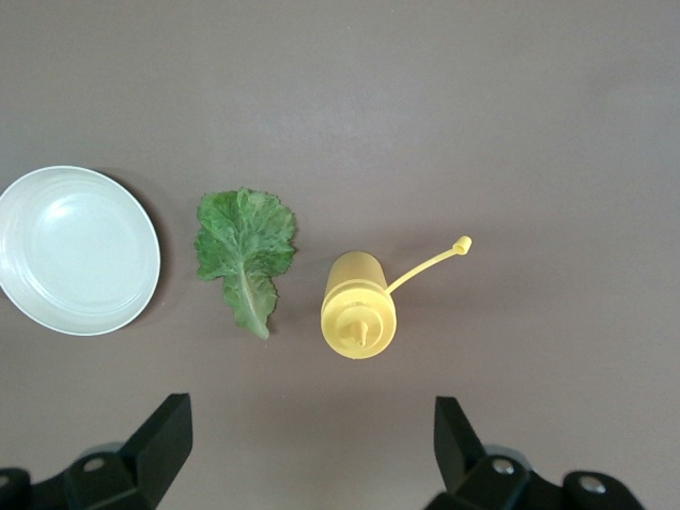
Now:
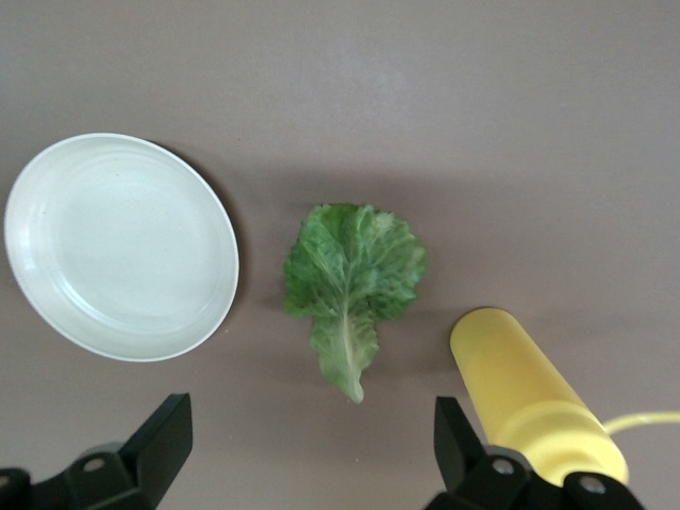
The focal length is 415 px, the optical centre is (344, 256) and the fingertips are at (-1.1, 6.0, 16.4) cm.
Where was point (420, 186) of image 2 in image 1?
[281, 170]
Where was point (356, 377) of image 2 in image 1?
[261, 320]
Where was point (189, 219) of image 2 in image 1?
[121, 222]
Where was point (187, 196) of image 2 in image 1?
[117, 204]
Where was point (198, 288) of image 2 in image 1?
[133, 272]
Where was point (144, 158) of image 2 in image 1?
[83, 182]
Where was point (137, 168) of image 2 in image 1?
[79, 189]
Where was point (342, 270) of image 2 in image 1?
[234, 239]
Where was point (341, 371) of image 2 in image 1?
[248, 316]
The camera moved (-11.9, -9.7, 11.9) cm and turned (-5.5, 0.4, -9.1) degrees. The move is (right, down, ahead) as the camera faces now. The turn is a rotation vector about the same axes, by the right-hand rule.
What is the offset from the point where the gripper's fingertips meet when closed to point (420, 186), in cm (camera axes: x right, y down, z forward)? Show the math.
In image 1: (281, 170)
Lens distortion: small
Corrected for the turn = (281, 170) rotated by (5.5, -0.4, 9.1) degrees = (294, 118)
Shift in x = 294 - 420 = -126 px
Pixels from centre = 294 - 344 = -50 px
Depth = (focal length * move right - pixels from centre * move ahead) / shift = (415 * (-11.9) - (-50) * 11.9) / (-126) = (-4938.5 - (-595)) / (-126) = -4343.5 / (-126) = 34.5 cm
Right of the camera = (x - centre x) * depth / focal length = (420 - 344) * 34.5 / 415 = 6.3 cm
Down from the camera = (y - centre y) * depth / focal length = (186 - 256) * 34.5 / 415 = -5.8 cm
From the fingertips = (right, down, depth) - fingertips = (6.3, -5.8, 34.5) - (-1.1, 6.0, 16.4) = (7.4, -11.8, 18.1) cm
If I closed now, would that point be between the fingertips? no
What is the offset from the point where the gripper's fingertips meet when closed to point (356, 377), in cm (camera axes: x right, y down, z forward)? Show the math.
In image 1: (261, 320)
Lens distortion: small
Corrected for the turn = (261, 320) rotated by (5.5, -0.4, 9.1) degrees = (253, 266)
Shift in y = 266 - 377 = -111 px
Pixels from centre = 266 - 256 = 10 px
Depth = (focal length * move down - pixels from centre * move ahead) / shift = (415 * (-9.7) - 10 * 11.9) / (-111) = (-4025.5 - 119) / (-111) = -4144.5 / (-111) = 37.3 cm
Right of the camera = (x - centre x) * depth / focal length = (356 - 344) * 37.3 / 415 = 1.1 cm
Down from the camera = (y - centre y) * depth / focal length = (377 - 256) * 37.3 / 415 = 10.9 cm
From the fingertips = (right, down, depth) - fingertips = (1.1, 10.9, 37.3) - (-1.1, 6.0, 16.4) = (2.2, 4.9, 20.9) cm
If I closed now, would that point be between the fingertips? no
